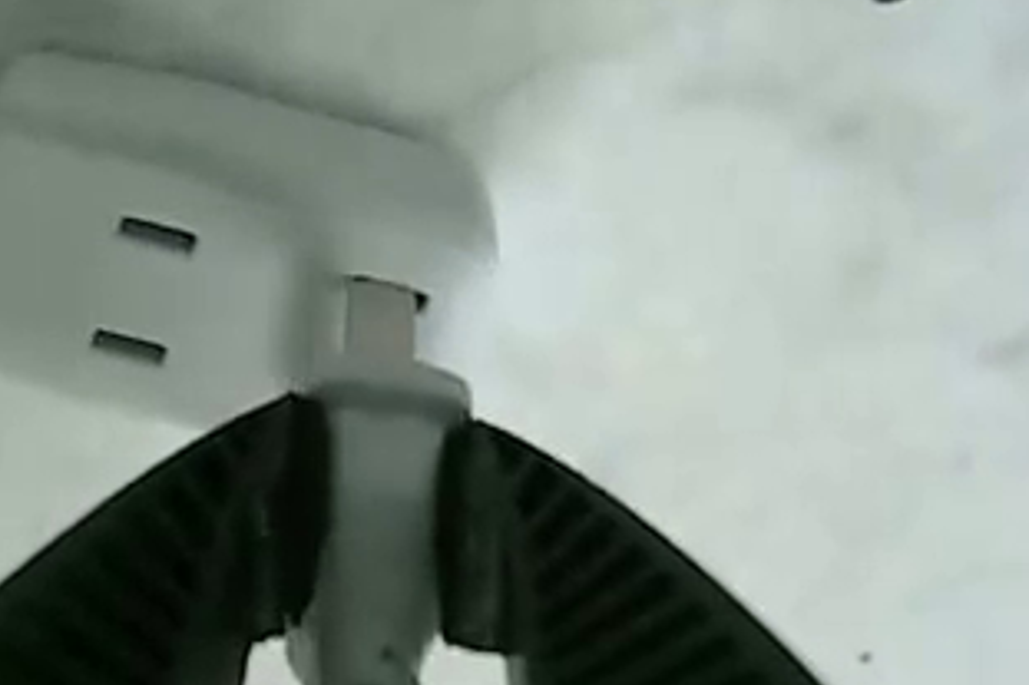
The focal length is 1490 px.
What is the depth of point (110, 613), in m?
0.11
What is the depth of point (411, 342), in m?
0.14
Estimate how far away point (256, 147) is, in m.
0.14
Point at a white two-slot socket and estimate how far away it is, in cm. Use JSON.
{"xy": [160, 239], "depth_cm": 14.1}
